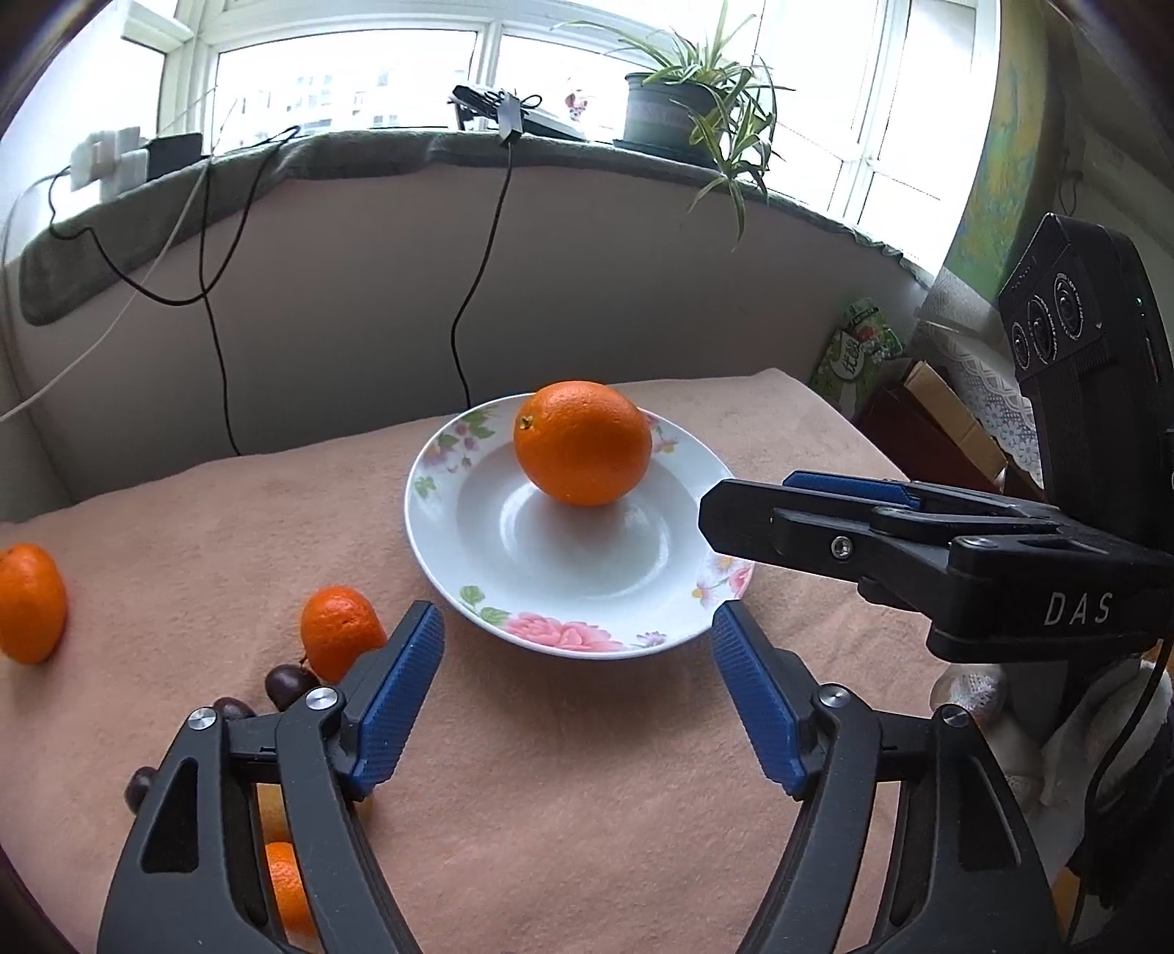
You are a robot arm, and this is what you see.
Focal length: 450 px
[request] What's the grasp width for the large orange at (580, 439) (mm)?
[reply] 69 mm
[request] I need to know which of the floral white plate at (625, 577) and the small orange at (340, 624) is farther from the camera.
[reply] The floral white plate
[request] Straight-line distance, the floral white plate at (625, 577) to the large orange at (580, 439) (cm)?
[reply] 7.3 cm
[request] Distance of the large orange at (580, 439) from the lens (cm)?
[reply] 21.1 cm
